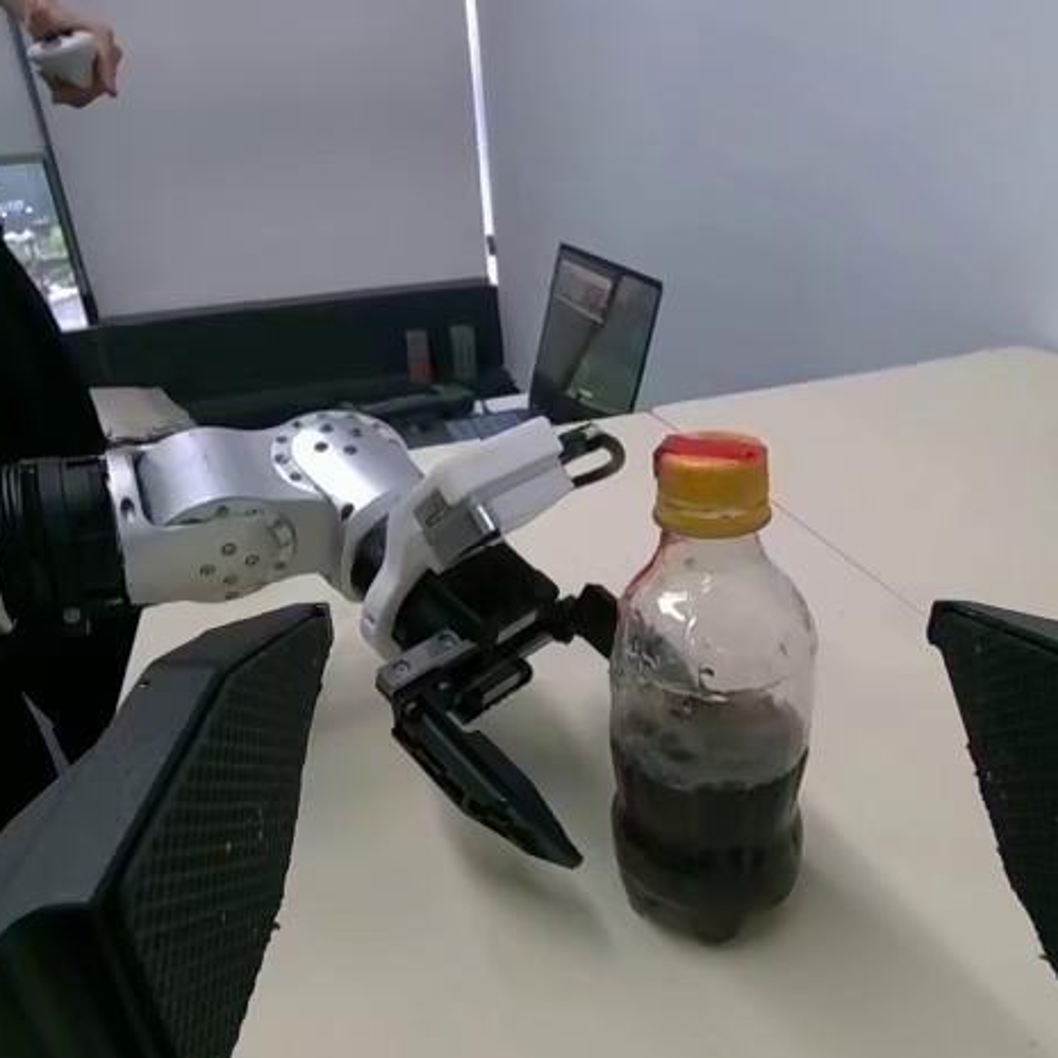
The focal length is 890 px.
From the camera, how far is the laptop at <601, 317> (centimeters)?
92.7
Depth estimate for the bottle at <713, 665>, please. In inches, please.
9.7
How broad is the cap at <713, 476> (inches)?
1.2
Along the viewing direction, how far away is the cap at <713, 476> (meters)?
0.235
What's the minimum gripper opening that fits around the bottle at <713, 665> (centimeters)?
5.8
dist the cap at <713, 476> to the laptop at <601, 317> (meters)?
0.728
